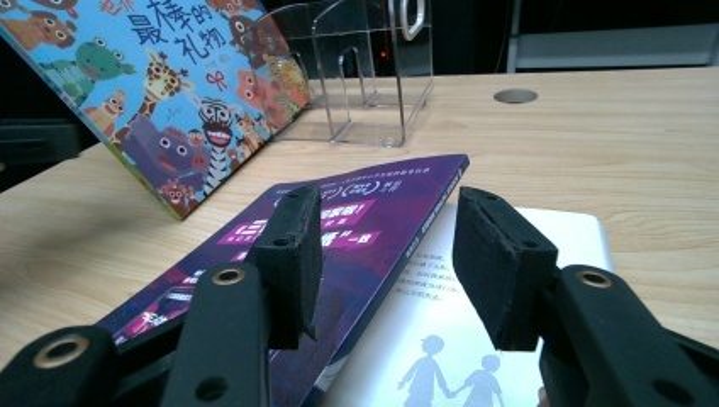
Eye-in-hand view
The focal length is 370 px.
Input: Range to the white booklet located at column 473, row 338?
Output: In this image, the depth of the white booklet located at column 473, row 338 is roughly 0.148 meters.
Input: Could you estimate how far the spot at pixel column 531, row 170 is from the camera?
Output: The range from the camera to the spot at pixel column 531, row 170 is 0.307 meters.
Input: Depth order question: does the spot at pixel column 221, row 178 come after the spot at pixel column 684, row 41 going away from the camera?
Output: no
